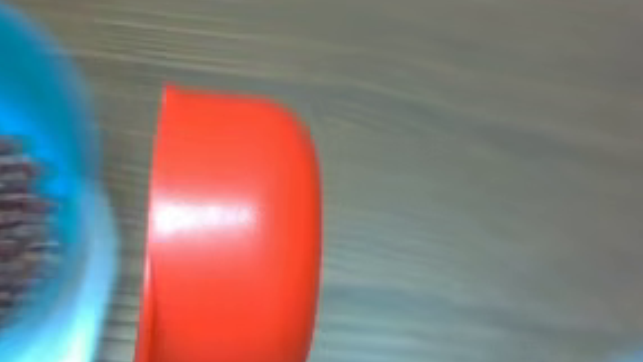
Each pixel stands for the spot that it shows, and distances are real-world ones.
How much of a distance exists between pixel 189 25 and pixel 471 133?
15.5cm

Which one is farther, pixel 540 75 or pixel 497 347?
pixel 540 75

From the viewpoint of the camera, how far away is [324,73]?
0.391m

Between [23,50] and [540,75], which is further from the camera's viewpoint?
[540,75]

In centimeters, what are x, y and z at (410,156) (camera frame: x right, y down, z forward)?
(4.1, -1.1, 37.5)

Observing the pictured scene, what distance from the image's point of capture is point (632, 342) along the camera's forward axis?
346 millimetres

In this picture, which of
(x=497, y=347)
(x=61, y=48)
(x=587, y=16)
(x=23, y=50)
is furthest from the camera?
(x=587, y=16)

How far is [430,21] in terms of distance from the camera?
1.347ft

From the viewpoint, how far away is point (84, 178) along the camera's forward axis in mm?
255

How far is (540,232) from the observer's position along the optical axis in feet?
1.195

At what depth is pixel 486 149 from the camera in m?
0.381

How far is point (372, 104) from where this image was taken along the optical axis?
1.265 feet

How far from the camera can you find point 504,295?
0.350 meters

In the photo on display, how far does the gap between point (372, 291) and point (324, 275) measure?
0.022m

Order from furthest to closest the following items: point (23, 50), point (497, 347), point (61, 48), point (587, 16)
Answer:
point (587, 16), point (61, 48), point (497, 347), point (23, 50)

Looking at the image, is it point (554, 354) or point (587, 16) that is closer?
point (554, 354)

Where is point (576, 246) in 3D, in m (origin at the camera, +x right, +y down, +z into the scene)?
(0.113, 0.031, 0.363)

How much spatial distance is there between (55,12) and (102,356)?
0.646 ft

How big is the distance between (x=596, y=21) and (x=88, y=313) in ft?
0.974

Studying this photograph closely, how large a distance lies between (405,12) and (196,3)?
111 millimetres

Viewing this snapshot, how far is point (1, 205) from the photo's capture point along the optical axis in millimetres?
292

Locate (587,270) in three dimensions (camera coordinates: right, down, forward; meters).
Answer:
(0.116, 0.042, 0.358)

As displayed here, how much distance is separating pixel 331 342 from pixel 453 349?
5.3 centimetres
